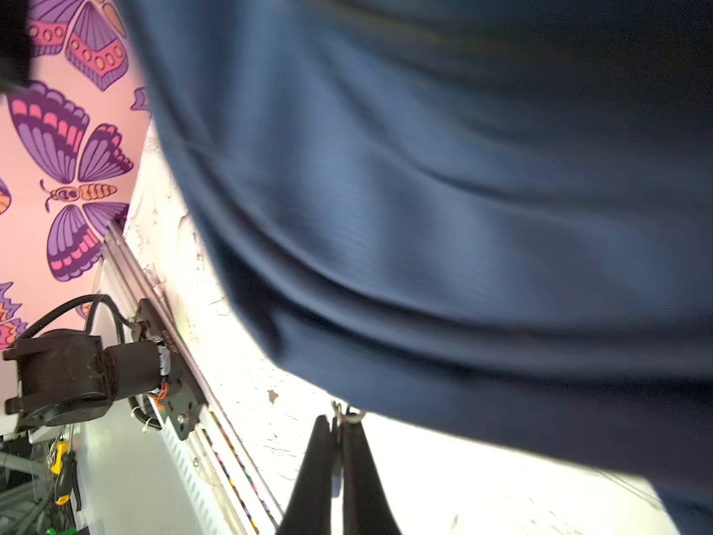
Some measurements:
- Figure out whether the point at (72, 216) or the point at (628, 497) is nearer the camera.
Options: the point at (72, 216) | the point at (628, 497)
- the point at (628, 497)
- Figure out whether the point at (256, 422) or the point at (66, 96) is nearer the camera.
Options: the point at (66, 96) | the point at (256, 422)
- the point at (256, 422)
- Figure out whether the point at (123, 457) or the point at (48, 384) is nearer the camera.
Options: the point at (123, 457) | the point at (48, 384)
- the point at (48, 384)
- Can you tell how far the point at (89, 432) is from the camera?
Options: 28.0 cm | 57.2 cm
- 57.2 cm
